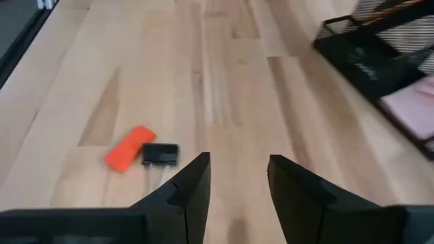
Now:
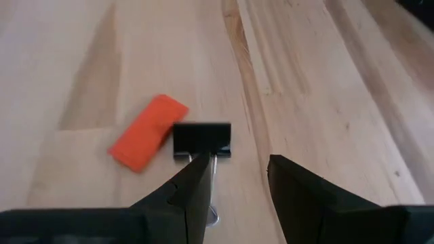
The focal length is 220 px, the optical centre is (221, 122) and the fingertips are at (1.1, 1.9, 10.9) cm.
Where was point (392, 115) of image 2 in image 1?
[299, 143]
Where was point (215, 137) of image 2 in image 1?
[168, 152]
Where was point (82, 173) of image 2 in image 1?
[88, 173]
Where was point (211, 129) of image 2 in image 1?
[166, 147]
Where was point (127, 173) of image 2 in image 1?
[114, 174]
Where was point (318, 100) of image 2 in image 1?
[246, 131]
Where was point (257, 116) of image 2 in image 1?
[201, 141]
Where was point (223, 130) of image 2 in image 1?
[172, 148]
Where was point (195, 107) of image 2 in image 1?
[161, 134]
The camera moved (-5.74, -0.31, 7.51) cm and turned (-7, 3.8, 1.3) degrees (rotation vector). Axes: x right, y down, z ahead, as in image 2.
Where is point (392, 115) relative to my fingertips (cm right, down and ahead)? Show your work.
In image 1: (299, 143)
Lens distortion: small
Without the rotation = (299, 143) rotated by (7, -3.8, -1.3) degrees = (283, 114)
Disparity in x = 283 - 392 = -109 px
Pixels from centre = 283 - 221 = 62 px
Depth = (focal length * move right - pixels from centre * move ahead) / disparity = (220 * (-5.74) - 62 * 7.51) / (-109) = (-1262.8 - 465.62) / (-109) = -1728.42 / (-109) = 15.9 cm
Right of the camera = (x - centre x) * depth / focal length = (392 - 221) * 15.9 / 220 = 12.4 cm
Down from the camera = (y - centre y) * depth / focal length = (115 - 122) * 15.9 / 220 = -0.5 cm
From the fingertips = (right, down, depth) - fingertips = (12.4, -0.5, 15.9) - (1.1, 1.9, 10.9) = (11.3, -2.4, 5.0) cm
Is that point where the fingertips would close? no
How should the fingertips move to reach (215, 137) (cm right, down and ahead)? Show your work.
In image 1: (168, 152)
Lens distortion: small
Without the rotation = (168, 152) rotated by (7, -3.8, -1.3) degrees = (153, 127)
Disparity in x = 153 - 215 = -62 px
Pixels from centre = 153 - 221 = -68 px
Depth = (focal length * move right - pixels from centre * move ahead) / disparity = (220 * (-5.74) - (-68) * 7.51) / (-62) = (-1262.8 - (-510.68)) / (-62) = -752.12 / (-62) = 12.1 cm
Right of the camera = (x - centre x) * depth / focal length = (215 - 221) * 12.1 / 220 = -0.3 cm
Down from the camera = (y - centre y) * depth / focal length = (137 - 122) * 12.1 / 220 = 0.8 cm
From the fingertips = (right, down, depth) - fingertips = (-0.3, 0.8, 12.1) - (1.1, 1.9, 10.9) = (-1.4, -1.1, 1.2) cm
Is that point where the fingertips would close? maybe
